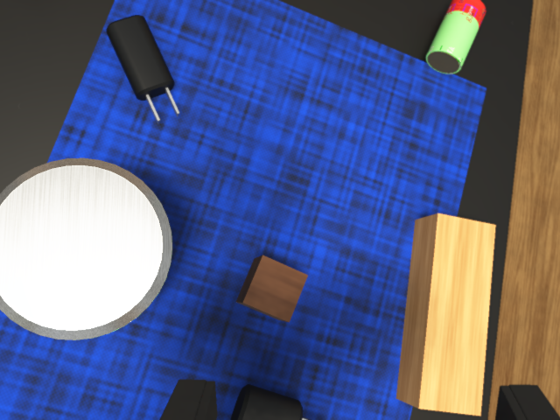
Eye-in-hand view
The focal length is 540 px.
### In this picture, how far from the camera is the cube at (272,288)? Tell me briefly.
It's roughly 0.313 metres from the lens.

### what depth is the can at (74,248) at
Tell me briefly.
Looks like 0.217 metres.

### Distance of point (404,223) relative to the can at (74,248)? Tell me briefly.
About 0.226 metres.

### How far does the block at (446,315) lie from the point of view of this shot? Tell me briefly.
The depth is 0.331 metres.

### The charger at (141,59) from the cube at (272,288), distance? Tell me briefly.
About 0.159 metres, straight-line.

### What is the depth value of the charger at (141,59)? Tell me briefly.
About 0.329 metres.

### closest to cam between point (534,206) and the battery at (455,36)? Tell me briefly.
That's the battery at (455,36).

